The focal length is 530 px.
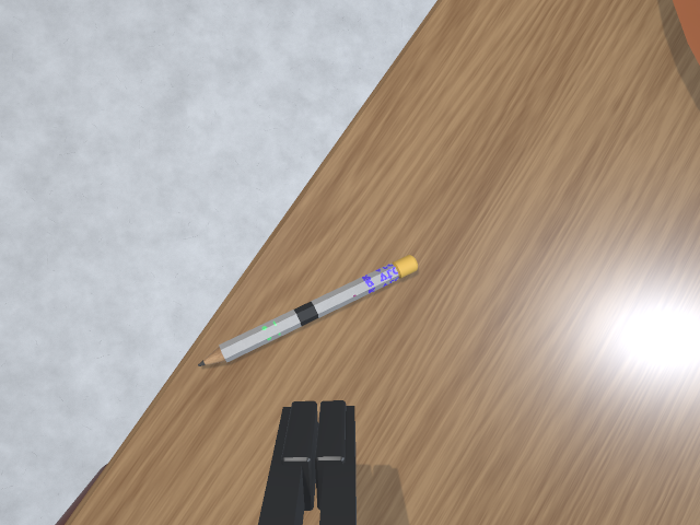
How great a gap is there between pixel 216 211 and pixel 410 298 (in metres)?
0.834

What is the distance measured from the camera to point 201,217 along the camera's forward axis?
3.301ft

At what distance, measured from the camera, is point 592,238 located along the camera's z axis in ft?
0.844

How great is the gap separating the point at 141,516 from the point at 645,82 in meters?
0.308

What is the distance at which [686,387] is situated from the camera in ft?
0.860

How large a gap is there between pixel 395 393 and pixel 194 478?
0.089 m

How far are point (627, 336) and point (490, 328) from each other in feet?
0.237

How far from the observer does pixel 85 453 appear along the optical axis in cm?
93.4

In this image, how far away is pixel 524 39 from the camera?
0.258 meters

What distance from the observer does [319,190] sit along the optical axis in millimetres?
231

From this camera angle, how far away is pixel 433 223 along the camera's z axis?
9.48 inches

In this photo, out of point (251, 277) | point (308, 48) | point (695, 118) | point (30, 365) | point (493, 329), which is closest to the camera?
point (251, 277)

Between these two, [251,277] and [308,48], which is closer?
[251,277]

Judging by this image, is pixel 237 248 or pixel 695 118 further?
pixel 237 248

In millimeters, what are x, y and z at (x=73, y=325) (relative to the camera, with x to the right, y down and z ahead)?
(-494, 112, 946)

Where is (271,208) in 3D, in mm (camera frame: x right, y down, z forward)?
(-153, -106, 1035)

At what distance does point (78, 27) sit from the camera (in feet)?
3.231
